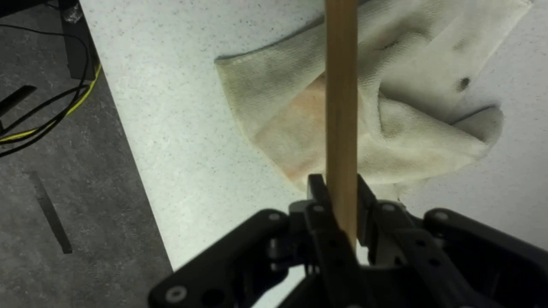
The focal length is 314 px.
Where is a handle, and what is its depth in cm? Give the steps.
Pixel: (340, 107)
Opposite edges: (325, 126), (357, 126)
Apparent size = 357 - 325 = 32 px
True size: about 1.4 cm
Distance from the camera = focal length * true size / apparent size = 314 * 1.4 / 32 = 13.7 cm
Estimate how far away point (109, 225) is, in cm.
145.8
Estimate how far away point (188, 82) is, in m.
0.267
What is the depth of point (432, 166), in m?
0.326
